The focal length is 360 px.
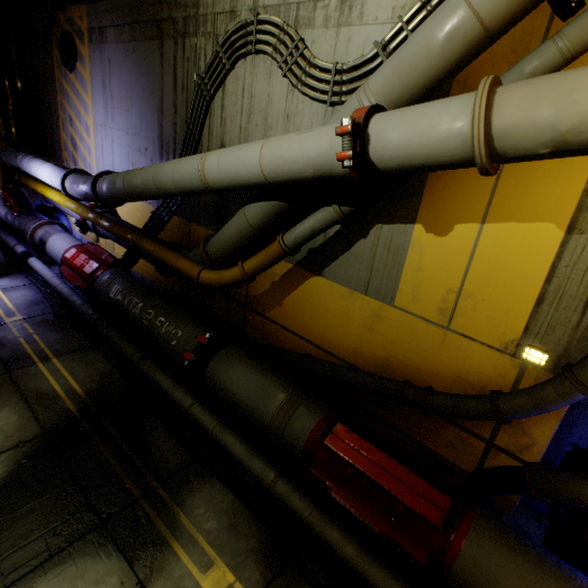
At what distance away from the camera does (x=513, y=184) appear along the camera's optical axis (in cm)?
325

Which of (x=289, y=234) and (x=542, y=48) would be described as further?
(x=289, y=234)

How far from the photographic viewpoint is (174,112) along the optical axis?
6.19 meters

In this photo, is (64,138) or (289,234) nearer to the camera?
(289,234)

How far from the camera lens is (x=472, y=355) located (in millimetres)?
3870

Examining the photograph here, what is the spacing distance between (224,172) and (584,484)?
4.33 meters

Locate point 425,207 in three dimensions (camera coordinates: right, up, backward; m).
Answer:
(1.41, 0.93, -3.81)

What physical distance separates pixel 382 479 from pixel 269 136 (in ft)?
14.4

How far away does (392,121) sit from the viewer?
8.68 feet

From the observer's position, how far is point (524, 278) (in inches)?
133

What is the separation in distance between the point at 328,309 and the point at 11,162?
922 centimetres

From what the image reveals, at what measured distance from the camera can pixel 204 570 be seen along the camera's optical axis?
132 inches

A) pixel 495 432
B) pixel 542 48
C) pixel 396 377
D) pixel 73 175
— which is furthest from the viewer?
pixel 73 175

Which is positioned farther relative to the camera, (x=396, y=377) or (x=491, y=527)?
(x=396, y=377)

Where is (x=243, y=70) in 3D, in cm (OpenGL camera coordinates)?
(-72, 319, -497)

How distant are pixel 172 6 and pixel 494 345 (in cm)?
681

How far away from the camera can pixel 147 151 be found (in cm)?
701

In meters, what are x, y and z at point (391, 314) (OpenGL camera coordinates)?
(1.19, -0.23, -4.38)

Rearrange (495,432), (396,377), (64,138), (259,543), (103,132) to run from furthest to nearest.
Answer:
(64,138), (103,132), (396,377), (495,432), (259,543)

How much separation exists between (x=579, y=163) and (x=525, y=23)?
4.14ft

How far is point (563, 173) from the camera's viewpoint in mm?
3001

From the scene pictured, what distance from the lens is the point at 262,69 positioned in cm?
476

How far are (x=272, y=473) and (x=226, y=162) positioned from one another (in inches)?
134
